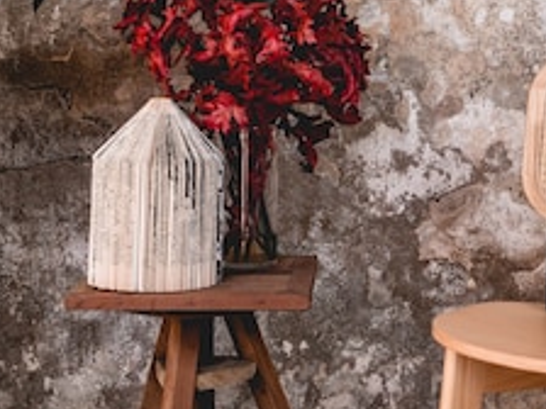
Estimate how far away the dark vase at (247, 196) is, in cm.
216.6
